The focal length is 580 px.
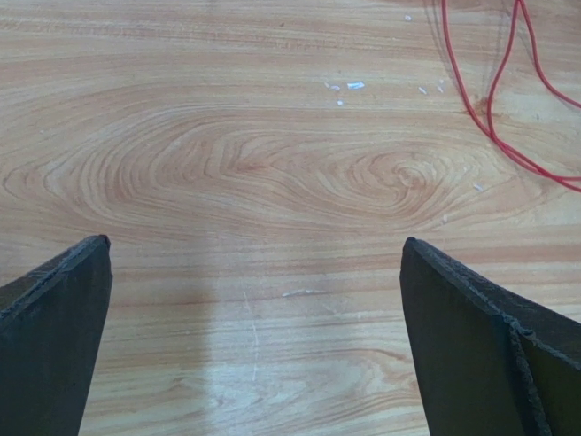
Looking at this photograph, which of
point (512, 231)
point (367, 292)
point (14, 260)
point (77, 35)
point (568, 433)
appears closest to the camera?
point (568, 433)

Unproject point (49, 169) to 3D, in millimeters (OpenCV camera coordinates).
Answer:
(-91, -18, 209)

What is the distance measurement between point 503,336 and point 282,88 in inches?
7.33

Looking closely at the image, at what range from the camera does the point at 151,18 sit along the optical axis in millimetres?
237

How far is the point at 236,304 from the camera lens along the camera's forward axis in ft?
0.749

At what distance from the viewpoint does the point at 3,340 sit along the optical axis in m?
0.085

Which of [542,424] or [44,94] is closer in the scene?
[542,424]

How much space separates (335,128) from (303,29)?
0.164ft

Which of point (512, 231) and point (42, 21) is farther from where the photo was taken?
point (512, 231)

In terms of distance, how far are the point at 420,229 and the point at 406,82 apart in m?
0.074

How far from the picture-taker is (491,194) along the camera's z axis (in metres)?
0.292

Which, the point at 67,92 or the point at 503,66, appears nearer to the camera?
the point at 67,92

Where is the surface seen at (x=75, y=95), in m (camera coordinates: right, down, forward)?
(-0.084, -0.048, 0.218)

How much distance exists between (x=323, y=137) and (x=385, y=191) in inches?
1.50

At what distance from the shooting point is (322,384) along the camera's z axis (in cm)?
23.7

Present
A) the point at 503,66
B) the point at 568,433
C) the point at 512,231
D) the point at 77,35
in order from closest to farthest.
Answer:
the point at 568,433 → the point at 77,35 → the point at 512,231 → the point at 503,66

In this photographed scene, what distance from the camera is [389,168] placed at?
0.888 ft

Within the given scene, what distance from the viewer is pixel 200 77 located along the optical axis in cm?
24.1

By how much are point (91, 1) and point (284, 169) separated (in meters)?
0.107

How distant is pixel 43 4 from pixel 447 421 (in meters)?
0.208

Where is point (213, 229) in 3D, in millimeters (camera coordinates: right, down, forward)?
(-31, 5, 230)

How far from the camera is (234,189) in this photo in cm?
23.7

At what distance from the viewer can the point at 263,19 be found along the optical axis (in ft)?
0.850
